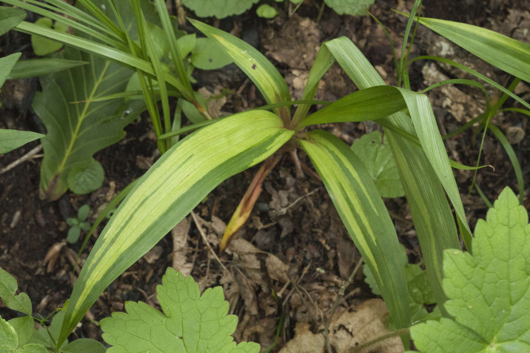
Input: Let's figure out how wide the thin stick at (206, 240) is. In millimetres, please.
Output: Probably around 2 millimetres.
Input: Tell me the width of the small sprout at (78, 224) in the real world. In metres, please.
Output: Something like 0.016 metres.
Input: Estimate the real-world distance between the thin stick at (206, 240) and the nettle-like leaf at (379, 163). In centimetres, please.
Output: Straight line: 12.1 centimetres.
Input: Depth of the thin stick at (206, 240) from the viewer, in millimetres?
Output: I'd estimate 255 millimetres.
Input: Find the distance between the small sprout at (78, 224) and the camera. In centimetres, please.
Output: Approximately 25.6 centimetres.
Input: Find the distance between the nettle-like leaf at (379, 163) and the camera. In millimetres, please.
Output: The camera is 242 millimetres from the nettle-like leaf at (379, 163).
